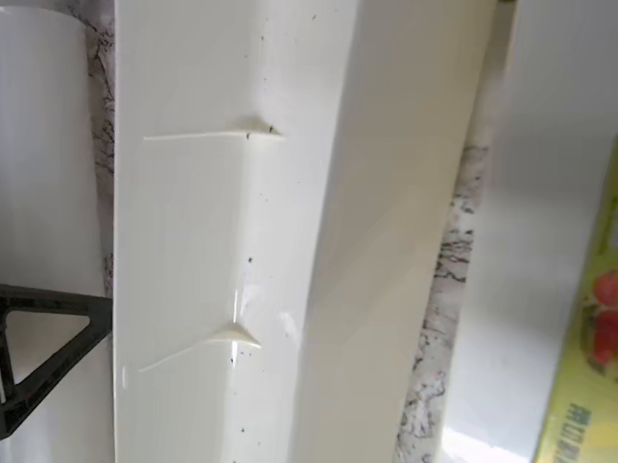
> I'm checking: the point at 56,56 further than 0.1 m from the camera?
yes
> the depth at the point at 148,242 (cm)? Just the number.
17.7
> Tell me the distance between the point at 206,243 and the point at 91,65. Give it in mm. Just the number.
143
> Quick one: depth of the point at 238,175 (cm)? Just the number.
20.4
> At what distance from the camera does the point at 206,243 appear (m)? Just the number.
0.199
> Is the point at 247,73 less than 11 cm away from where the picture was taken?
no
